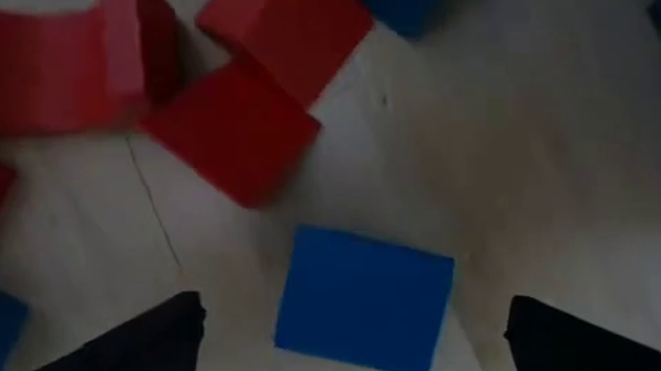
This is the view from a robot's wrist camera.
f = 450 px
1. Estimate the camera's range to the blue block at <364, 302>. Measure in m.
0.107
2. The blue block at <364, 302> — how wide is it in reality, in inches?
1.5
